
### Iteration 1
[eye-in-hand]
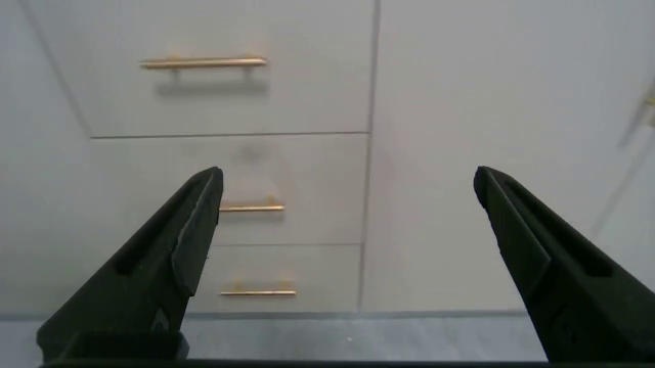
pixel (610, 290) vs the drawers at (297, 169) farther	The drawers at (297, 169)
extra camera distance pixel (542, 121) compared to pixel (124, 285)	40.0 cm
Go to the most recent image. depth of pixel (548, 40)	40.4 cm

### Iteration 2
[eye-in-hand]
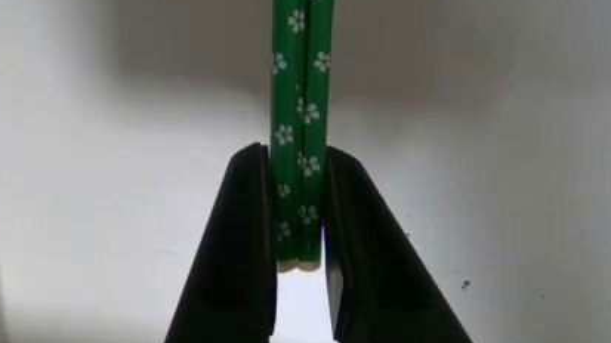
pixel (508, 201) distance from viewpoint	15.8 cm

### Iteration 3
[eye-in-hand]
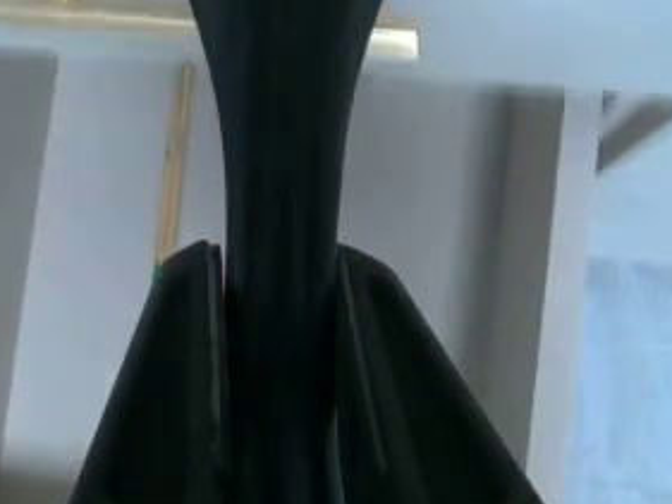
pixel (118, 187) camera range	51.4 cm
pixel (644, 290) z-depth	86.5 cm
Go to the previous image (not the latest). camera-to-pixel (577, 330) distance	17.6 cm
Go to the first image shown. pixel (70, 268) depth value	67.7 cm
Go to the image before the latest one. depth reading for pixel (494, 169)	15.4 cm
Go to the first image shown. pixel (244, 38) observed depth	40.0 cm
